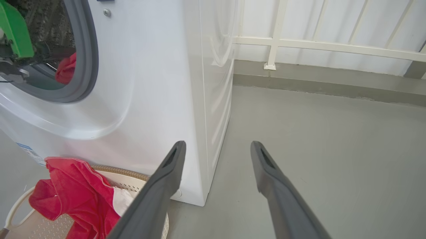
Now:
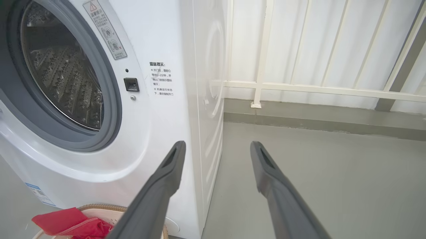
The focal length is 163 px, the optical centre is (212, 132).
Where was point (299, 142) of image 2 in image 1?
[316, 108]
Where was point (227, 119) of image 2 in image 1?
[237, 83]
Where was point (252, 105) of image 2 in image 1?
[265, 66]
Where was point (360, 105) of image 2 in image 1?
[388, 70]
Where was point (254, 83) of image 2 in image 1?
[269, 39]
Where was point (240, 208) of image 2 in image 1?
[248, 175]
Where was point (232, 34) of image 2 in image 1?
out of view
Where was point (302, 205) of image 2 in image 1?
on the gripper
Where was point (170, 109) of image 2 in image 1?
[159, 22]
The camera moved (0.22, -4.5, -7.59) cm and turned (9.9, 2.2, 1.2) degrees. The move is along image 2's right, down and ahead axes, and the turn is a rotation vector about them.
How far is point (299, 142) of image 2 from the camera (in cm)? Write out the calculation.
In image 1: (316, 108)
Lens distortion: small
Without the rotation = (316, 108) rotated by (-9.9, -2.2, -1.2) degrees = (306, 135)
Parallax in x = 306 - 299 = 7 px, too small to triangulate
Estimated depth ≈ 93.8 cm
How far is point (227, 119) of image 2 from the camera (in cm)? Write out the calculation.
In image 1: (237, 83)
Lens distortion: small
Without the rotation = (237, 83) rotated by (-9.9, -2.2, -1.2) degrees = (229, 112)
Parallax in y = 112 - 119 = -7 px, too small to triangulate
Estimated depth ≈ 115.1 cm
